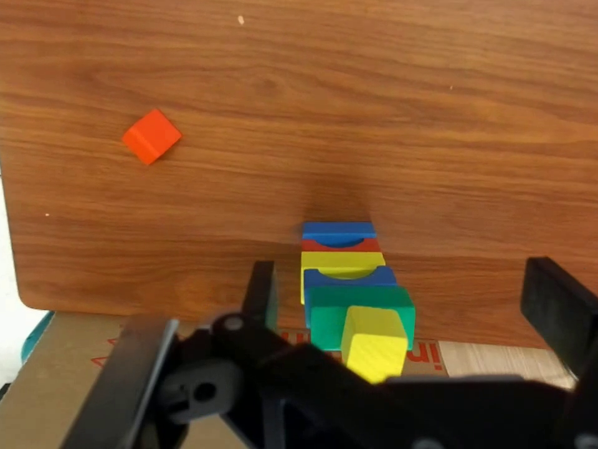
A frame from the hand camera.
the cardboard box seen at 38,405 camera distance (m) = 0.381
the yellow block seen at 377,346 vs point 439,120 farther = point 439,120
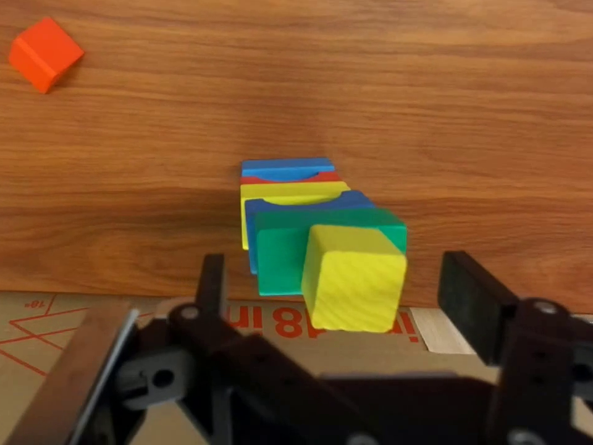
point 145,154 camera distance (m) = 0.307
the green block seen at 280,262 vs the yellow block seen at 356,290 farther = green block
